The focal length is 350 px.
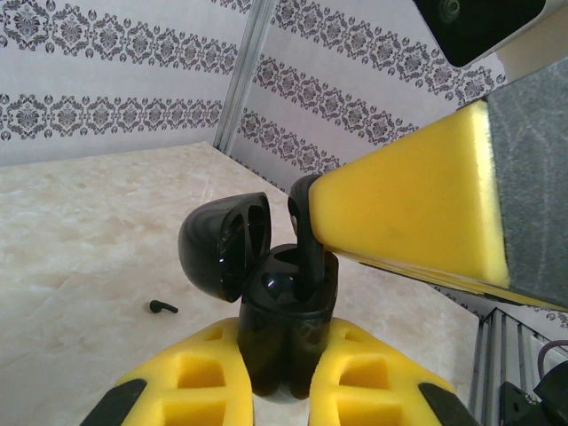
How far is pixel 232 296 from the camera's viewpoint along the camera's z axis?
88 mm

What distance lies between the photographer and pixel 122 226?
1.640 ft

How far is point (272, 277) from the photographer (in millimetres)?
87

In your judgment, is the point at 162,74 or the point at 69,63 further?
the point at 162,74

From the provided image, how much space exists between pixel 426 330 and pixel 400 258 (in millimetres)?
543

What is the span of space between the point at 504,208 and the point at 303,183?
0.139 feet

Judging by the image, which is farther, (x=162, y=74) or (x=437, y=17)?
(x=162, y=74)

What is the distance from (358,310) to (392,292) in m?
0.106

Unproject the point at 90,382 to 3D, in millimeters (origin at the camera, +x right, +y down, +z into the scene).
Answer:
(-168, 150, 309)

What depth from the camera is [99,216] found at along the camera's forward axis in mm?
501

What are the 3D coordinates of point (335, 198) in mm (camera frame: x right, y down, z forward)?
(13, -4, 76)

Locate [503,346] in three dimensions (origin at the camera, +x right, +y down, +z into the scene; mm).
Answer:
(378, 219, 579)

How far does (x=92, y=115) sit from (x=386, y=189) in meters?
0.664

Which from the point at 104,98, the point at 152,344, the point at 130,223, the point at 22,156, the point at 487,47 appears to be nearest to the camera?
the point at 487,47

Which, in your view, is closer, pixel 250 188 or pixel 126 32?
pixel 126 32

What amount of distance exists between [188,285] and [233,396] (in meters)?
0.405

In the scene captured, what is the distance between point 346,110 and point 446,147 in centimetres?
72.1

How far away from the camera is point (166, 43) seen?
65.2 cm

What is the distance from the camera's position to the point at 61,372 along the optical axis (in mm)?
308

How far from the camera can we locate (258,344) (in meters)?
0.080

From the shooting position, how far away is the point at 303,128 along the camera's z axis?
80.9 cm

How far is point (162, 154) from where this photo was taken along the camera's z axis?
2.413ft

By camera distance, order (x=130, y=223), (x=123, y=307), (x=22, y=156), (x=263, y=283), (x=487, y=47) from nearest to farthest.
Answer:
(x=263, y=283) < (x=487, y=47) < (x=123, y=307) < (x=130, y=223) < (x=22, y=156)
